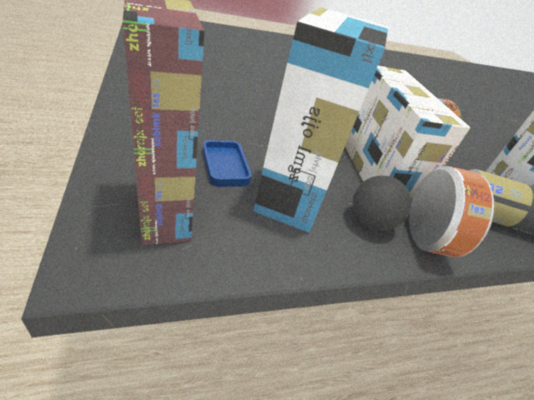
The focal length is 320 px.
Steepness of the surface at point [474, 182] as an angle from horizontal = 10 deg
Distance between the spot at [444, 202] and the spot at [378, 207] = 2 inches
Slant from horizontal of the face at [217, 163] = 0 deg
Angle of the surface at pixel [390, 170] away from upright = 0 deg
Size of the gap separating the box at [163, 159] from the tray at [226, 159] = 1 inch
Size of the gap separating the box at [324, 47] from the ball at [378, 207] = 1 inch
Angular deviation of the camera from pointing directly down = 50 deg
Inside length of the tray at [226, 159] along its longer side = 3 inches
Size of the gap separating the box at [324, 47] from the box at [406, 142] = 2 inches
